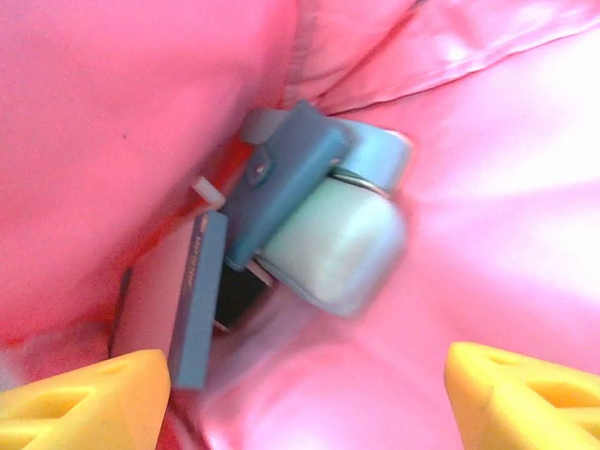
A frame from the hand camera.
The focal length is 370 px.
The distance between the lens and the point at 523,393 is 0.065 m.
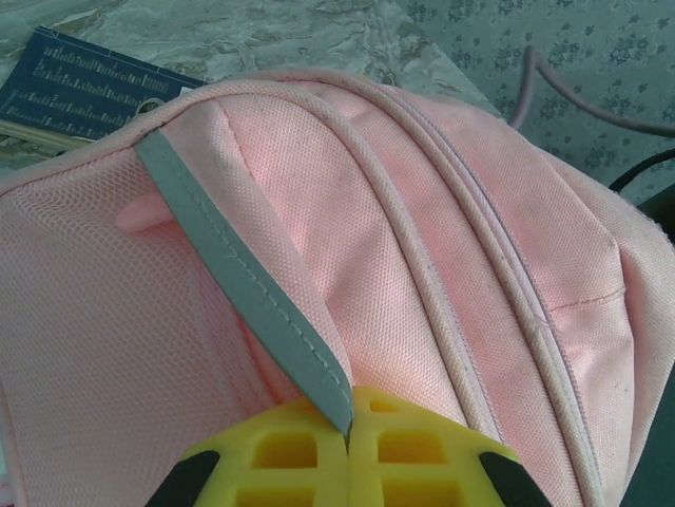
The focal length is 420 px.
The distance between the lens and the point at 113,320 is 0.114 m.
